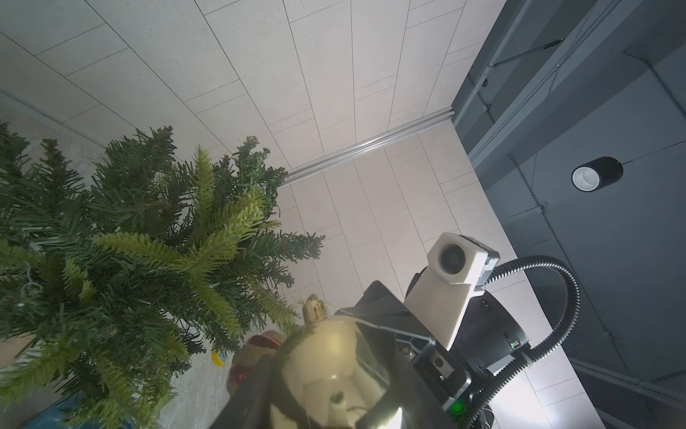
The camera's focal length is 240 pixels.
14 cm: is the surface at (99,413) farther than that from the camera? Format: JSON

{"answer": true}

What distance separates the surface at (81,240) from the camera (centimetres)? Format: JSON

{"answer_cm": 20.7}

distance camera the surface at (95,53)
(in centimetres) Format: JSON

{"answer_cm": 37.9}

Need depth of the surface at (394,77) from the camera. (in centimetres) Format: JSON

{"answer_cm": 66.1}

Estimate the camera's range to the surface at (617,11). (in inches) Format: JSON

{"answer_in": 68.6}

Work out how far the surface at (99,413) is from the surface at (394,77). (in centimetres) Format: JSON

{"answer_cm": 78.5}

